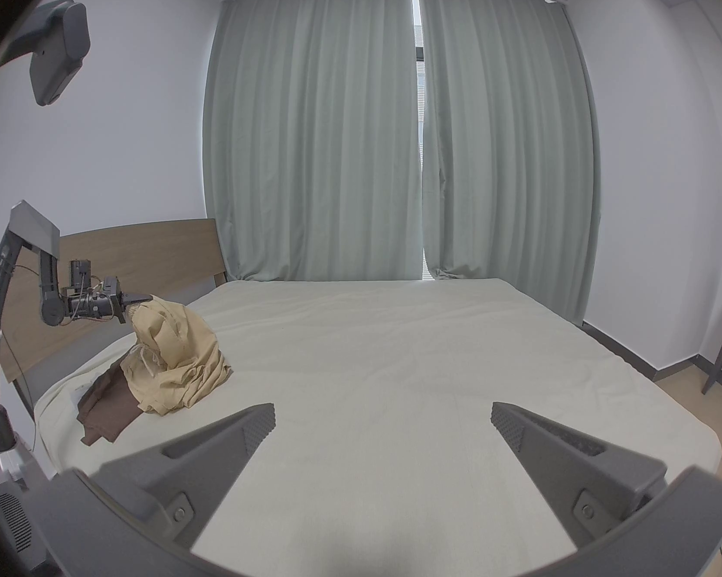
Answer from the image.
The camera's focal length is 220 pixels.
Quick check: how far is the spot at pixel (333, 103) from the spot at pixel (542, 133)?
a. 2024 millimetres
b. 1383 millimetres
b. 1383 millimetres
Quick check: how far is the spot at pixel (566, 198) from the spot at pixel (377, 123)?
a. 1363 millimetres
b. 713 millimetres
a. 1363 millimetres
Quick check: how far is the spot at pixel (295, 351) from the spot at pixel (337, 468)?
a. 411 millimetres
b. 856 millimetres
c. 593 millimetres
a. 411 millimetres
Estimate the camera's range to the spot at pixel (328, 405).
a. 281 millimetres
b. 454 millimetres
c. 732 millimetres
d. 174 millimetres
b. 454 millimetres
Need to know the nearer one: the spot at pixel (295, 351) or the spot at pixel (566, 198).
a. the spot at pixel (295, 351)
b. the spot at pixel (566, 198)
a. the spot at pixel (295, 351)
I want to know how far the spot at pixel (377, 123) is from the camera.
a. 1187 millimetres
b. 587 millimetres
a. 1187 millimetres
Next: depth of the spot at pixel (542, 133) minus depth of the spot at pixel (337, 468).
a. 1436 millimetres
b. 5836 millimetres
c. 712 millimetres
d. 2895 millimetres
c. 712 millimetres
